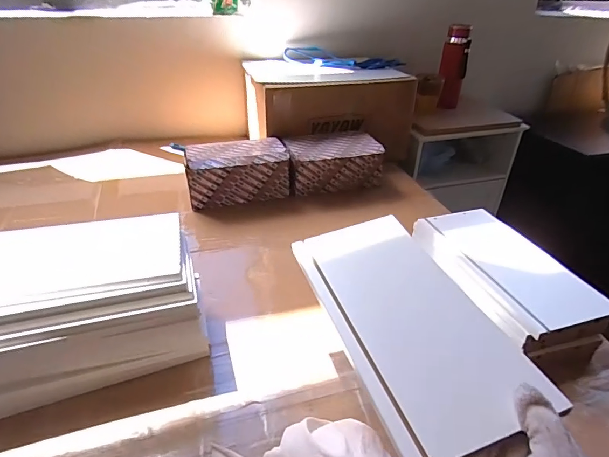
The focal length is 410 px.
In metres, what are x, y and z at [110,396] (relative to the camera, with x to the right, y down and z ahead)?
(-0.258, 0.223, 0.541)

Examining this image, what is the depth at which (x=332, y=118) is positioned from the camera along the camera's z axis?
111.1 centimetres

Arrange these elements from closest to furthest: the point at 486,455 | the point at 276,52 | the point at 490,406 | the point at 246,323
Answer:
the point at 486,455 → the point at 490,406 → the point at 246,323 → the point at 276,52

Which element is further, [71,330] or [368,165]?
[368,165]

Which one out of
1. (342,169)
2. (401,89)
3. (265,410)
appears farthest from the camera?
(401,89)

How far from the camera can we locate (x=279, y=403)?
0.53m

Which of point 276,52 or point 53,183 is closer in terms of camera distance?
point 53,183

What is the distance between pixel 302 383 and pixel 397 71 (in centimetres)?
100.4

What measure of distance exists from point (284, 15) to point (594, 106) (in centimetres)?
145.3

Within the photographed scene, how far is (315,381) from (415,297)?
184 mm

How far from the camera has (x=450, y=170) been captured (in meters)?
1.47

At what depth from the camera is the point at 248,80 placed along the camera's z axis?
1221 mm

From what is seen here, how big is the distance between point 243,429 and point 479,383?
0.936 ft

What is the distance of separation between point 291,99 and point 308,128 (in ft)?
0.29

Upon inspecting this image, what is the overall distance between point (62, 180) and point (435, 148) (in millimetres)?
1181

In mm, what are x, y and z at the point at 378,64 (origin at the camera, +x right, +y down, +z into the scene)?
(228, -509, 1263)

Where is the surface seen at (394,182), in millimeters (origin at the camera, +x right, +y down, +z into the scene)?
(241, -123, 1087)

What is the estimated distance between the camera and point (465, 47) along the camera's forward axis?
4.295 feet

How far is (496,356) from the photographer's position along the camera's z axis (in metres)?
0.46

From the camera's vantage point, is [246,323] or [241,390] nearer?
[241,390]

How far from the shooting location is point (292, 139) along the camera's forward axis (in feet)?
3.50

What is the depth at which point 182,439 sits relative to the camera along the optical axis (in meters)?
0.48

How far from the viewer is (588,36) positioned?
1627 millimetres
